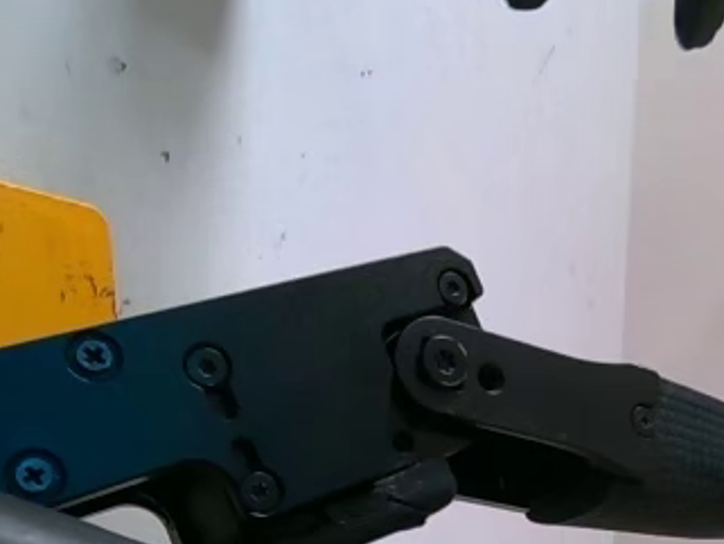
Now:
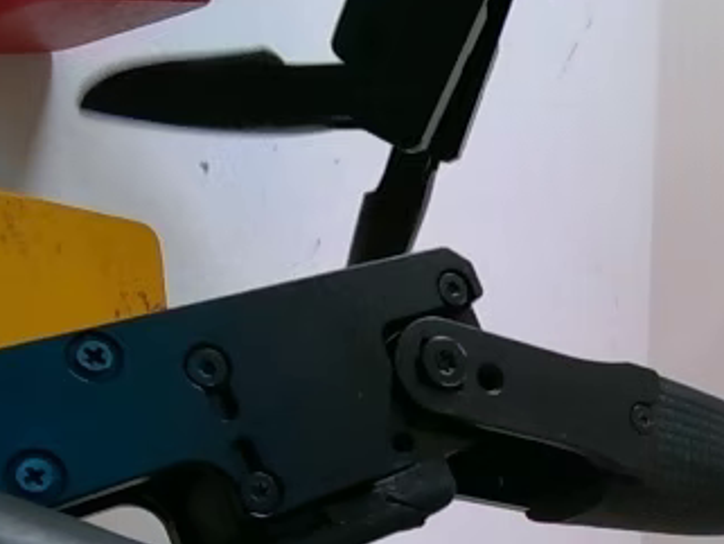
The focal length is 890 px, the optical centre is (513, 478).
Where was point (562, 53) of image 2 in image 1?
[540, 56]
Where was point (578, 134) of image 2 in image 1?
[555, 137]
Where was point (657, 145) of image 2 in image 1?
[636, 152]
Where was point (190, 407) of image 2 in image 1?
on the gripper
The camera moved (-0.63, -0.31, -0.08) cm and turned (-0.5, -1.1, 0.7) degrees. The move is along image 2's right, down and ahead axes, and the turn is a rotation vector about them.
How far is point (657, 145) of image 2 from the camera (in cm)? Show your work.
Match in image 1: (636, 152)
Lens distortion: small
With the camera's turn undone = (636, 152) rotated by (0.5, 1.1, -0.7) degrees = (650, 141)
Shift in x = 650 − 657 = -7 px, too small to triangulate
Depth ≈ 72.5 cm
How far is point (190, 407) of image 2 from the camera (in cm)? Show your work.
Match in image 1: it moves with the camera, so can't triangulate
Depth ≈ 7.8 cm
